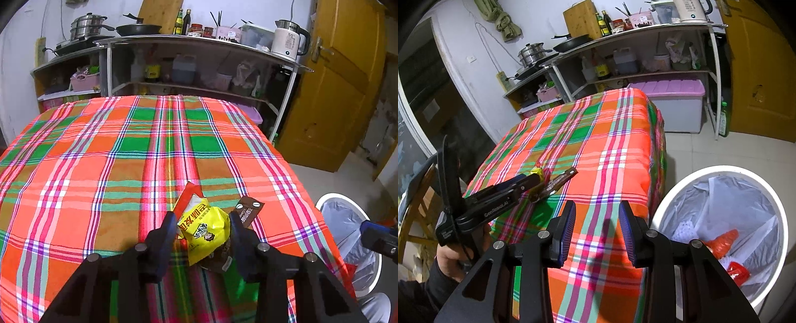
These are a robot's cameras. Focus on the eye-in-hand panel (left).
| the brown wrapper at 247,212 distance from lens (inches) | 6.1 |
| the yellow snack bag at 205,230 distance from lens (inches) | 4.5 |
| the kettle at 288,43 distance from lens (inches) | 22.6 |
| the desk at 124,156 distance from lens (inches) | 8.0 |
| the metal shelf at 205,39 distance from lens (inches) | 24.2 |
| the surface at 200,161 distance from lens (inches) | 8.6 |
